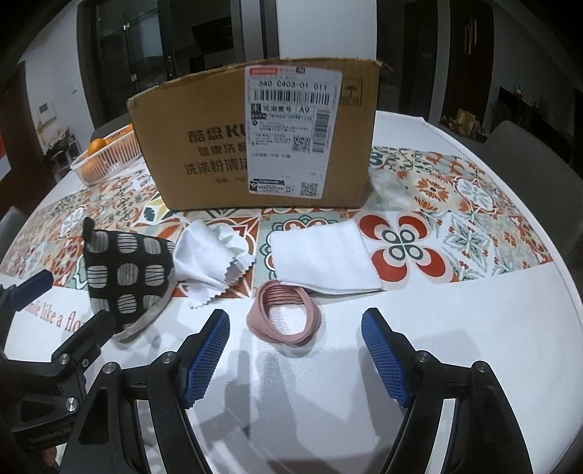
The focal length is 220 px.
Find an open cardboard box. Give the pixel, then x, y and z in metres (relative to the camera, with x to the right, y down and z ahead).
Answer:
[262,138], at (-0.027, -0.095, 0.171)

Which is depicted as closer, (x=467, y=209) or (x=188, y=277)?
(x=188, y=277)

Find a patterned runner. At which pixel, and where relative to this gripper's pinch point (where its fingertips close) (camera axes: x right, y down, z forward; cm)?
(455, 218), offset (19.0, -7.5, 8.7)

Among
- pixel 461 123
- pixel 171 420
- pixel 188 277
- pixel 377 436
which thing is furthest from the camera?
pixel 461 123

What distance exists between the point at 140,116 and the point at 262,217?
0.17 metres

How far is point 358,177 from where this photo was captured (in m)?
0.20

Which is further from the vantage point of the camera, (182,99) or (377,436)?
(182,99)

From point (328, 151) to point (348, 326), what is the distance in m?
0.14

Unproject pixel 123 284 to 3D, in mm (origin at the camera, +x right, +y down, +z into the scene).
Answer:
(-123, 24, 126)

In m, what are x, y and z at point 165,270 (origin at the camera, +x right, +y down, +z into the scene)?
(-0.103, 0.015, 0.157)

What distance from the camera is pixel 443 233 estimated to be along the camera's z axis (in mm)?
200

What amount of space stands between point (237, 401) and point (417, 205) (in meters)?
0.26

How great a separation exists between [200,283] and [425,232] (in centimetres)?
21.6

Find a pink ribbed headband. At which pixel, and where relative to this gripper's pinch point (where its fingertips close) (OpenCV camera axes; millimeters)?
[285,314], offset (-7, 8, 25)

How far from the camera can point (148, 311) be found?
0.15m

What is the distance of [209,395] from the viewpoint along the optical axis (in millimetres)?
116

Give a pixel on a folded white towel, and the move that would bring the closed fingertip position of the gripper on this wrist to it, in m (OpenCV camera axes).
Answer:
(324, 255), offset (0.023, -0.033, 0.052)

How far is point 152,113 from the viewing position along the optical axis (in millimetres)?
145

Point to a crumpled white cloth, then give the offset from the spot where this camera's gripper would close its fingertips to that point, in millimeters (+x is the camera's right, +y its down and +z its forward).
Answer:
[211, 255], offset (-63, -33, 31)

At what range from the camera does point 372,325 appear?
0.336 ft

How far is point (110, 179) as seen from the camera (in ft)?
1.18

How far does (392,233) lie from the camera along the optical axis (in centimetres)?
20.2
